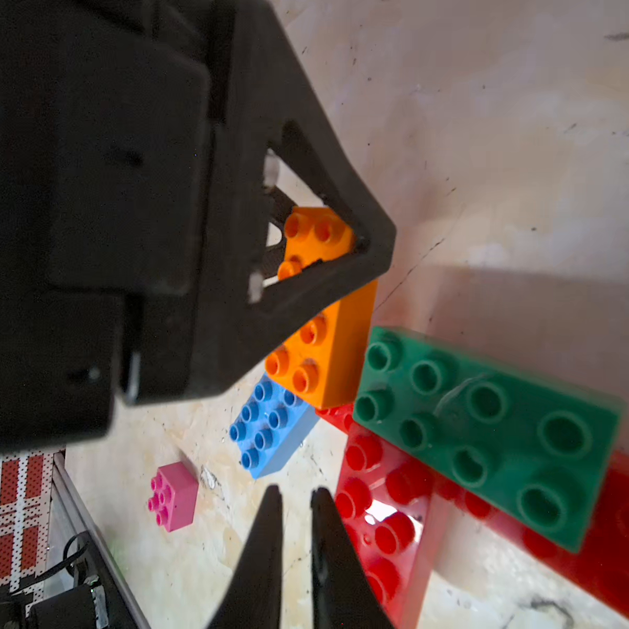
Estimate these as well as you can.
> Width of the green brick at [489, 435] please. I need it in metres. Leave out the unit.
0.030
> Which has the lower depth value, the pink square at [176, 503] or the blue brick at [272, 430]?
blue brick
